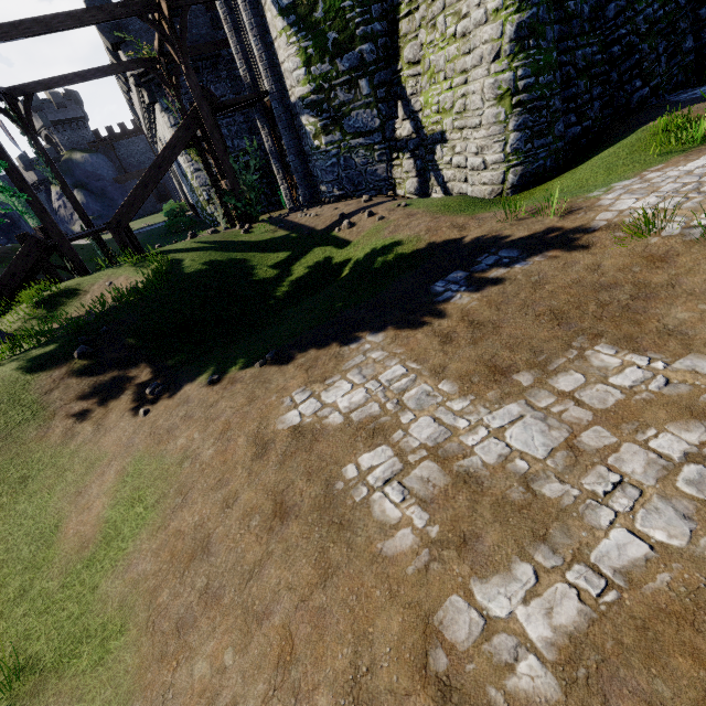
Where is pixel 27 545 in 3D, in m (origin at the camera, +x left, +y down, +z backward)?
(3.92, 2.32, -4.25)

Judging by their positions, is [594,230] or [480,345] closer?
[480,345]

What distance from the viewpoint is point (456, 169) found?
10.8 m

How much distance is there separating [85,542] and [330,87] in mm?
14449

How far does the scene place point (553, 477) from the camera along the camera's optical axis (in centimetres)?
285

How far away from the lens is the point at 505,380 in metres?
3.90

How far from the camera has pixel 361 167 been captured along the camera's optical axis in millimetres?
13680

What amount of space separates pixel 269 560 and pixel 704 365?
14.2 feet

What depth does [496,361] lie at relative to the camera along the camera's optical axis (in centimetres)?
418

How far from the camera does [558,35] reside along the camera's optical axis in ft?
28.0

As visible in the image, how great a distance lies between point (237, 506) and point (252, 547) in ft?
1.79

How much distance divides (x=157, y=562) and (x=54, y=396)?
492cm

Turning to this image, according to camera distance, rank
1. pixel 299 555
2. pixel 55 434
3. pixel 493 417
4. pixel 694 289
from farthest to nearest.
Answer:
pixel 55 434
pixel 694 289
pixel 493 417
pixel 299 555

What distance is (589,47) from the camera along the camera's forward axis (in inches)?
357

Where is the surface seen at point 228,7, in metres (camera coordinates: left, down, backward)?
(5.11, -14.24, -14.53)

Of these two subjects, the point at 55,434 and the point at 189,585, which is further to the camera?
the point at 55,434

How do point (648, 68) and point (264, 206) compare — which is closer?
point (648, 68)

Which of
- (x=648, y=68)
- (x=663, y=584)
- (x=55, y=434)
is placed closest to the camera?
(x=663, y=584)

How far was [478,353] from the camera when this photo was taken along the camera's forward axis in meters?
4.38

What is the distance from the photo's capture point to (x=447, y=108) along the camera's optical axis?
408 inches

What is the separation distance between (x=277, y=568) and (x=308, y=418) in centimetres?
173

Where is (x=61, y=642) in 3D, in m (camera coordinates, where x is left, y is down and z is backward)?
(2.60, 2.58, -3.15)

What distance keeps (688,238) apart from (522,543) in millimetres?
4690
